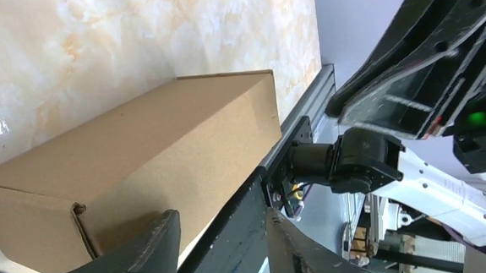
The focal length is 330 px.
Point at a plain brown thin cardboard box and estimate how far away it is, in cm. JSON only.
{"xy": [178, 148], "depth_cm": 16.0}
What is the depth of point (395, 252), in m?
4.013
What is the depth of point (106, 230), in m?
0.127
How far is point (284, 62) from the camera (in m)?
0.495
